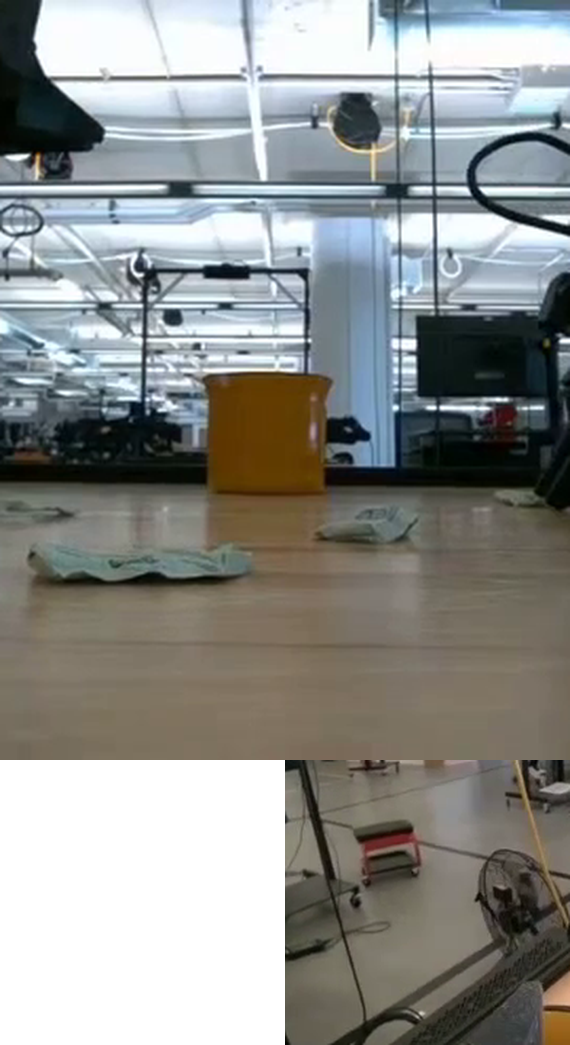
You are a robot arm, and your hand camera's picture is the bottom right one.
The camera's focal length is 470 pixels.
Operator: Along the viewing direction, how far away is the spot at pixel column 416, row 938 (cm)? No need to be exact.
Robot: The estimated depth of the spot at pixel column 416, row 938 from the camera is 262 centimeters.
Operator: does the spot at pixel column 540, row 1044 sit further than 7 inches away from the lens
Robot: No.
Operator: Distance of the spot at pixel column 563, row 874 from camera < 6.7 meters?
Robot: Yes.
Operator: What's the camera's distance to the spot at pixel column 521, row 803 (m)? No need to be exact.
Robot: From the lens, the spot at pixel column 521, row 803 is about 4.89 meters away.
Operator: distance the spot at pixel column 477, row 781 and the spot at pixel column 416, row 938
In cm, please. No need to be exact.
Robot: The actual distance between the spot at pixel column 477, row 781 and the spot at pixel column 416, row 938 is close to 383 centimeters.
